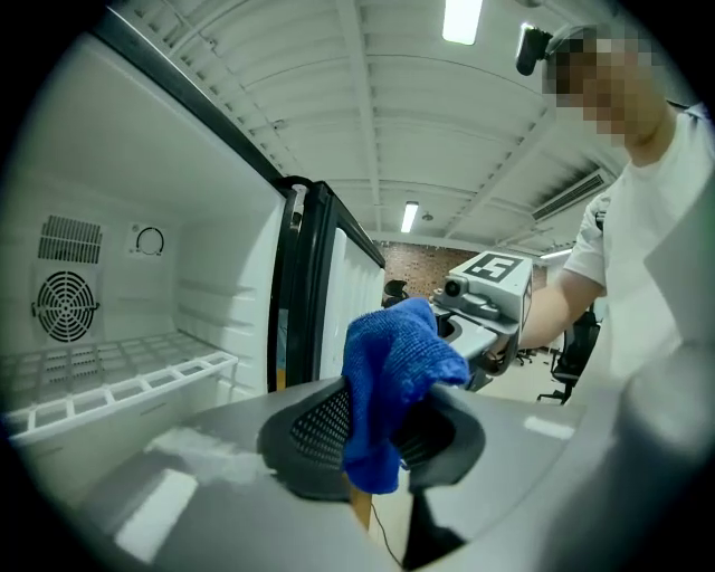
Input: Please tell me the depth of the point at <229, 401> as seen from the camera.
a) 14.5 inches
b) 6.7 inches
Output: b
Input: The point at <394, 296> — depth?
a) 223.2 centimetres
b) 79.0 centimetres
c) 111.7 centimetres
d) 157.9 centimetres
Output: d
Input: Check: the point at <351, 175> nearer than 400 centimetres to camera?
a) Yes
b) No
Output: a
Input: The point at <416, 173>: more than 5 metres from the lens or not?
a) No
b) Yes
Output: a
